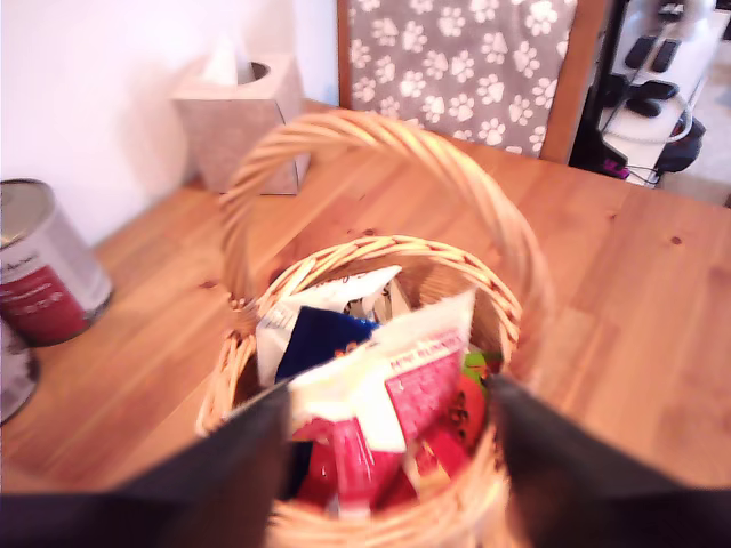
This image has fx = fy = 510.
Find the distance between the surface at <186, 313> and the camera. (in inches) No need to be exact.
19
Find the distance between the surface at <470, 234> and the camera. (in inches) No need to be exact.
21
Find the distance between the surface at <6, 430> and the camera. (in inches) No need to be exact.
16
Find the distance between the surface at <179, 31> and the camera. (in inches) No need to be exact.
22
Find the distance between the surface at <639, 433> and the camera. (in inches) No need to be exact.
15
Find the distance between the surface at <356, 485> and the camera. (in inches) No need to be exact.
9
